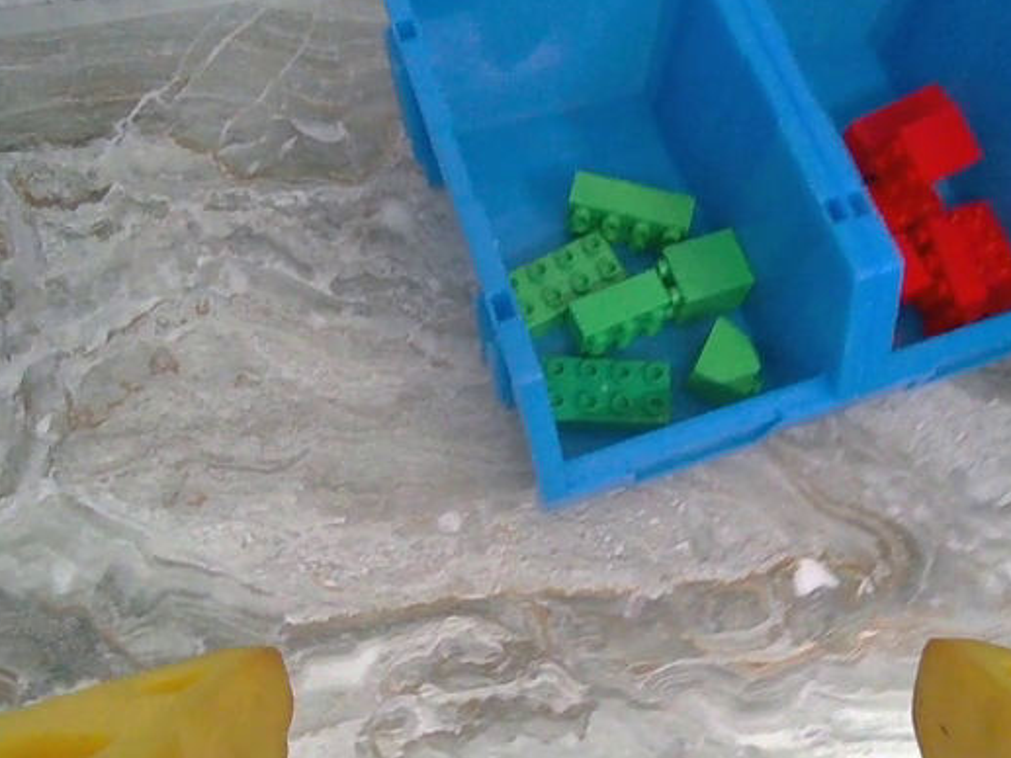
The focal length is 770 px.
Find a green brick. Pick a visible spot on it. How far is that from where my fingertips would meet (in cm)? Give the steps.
Where the fingertips would meet: at (599, 688), depth ≈ 9.3 cm
Green brick: at (706, 272), depth ≈ 38.5 cm
Ahead = object depth − fingertip depth = 38.5 − 9.3 = 29.2 cm
Right of the fingertips ≈ 5.8 cm
Down from the fingertips ≈ -9.9 cm
Straight-line distance = √(ahead² + right² + down²) = √(29.2² + 5.8² + (-9.9)²) = 31.4 cm
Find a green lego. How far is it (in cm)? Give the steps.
Pixel: (646, 217)
Opposite edges: (570, 201), (688, 229)
Span in pixels = √((688 − 570)² + (229 − 201)²) = 121 px
Actual span ≈ 6.2 cm
Distance from the camera = focal length × actual span ÷ span in pixels = 770 × 6.2 ÷ 121 = 39.5 cm
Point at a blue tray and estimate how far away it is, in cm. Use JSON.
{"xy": [699, 61], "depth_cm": 37.8}
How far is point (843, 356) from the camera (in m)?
0.330
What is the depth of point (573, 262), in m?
0.390
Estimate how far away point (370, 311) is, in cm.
40.2
